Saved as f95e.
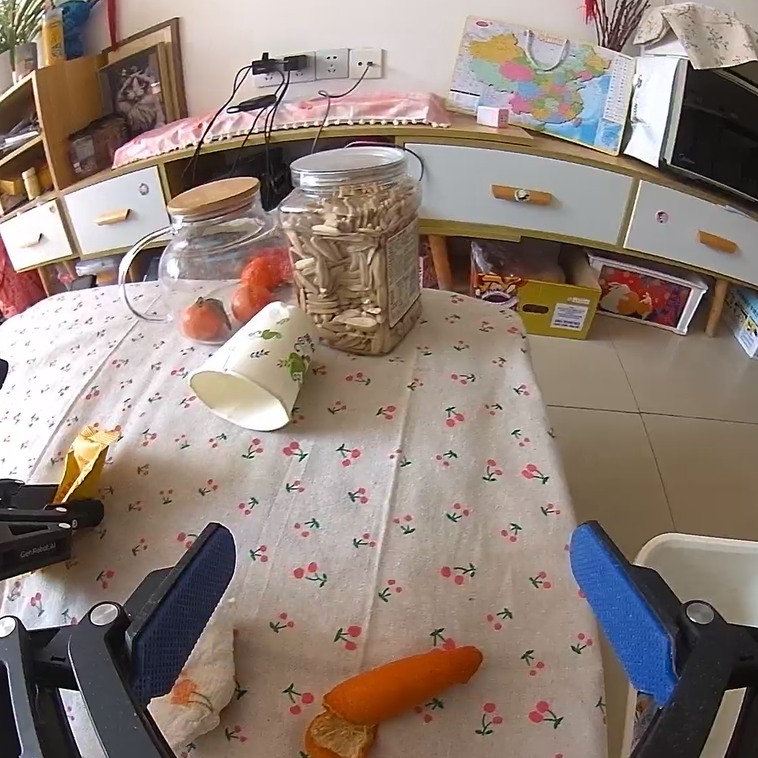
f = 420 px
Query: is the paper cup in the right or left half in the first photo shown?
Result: Left
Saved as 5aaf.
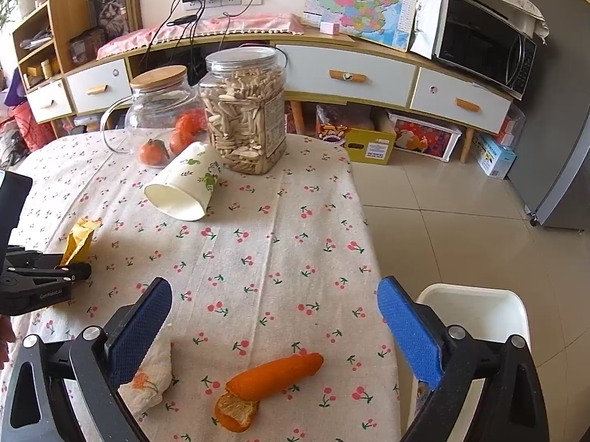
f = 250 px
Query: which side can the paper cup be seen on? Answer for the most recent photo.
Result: Left
